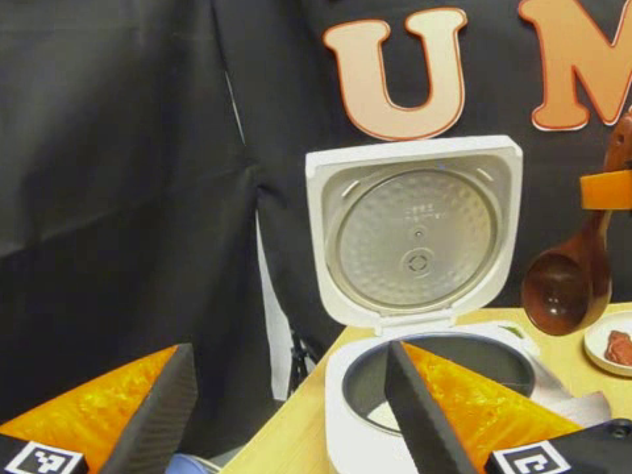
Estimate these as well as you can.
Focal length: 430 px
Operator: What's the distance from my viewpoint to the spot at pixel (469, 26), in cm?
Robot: approximately 72.6 cm
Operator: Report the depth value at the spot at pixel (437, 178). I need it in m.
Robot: approximately 0.428 m
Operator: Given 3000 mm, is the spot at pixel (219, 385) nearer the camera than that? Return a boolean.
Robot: true
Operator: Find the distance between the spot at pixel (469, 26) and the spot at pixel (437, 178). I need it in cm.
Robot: approximately 54.3 cm
